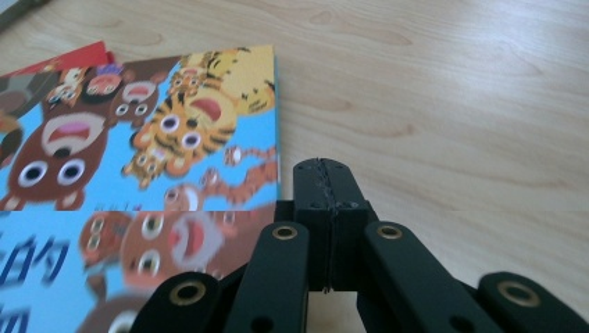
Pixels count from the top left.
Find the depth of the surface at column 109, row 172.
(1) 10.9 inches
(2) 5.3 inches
(2)
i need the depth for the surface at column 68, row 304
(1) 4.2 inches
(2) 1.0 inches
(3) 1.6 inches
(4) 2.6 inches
(1)
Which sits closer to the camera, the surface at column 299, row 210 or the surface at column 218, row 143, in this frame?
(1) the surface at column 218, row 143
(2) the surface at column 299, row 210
(2)
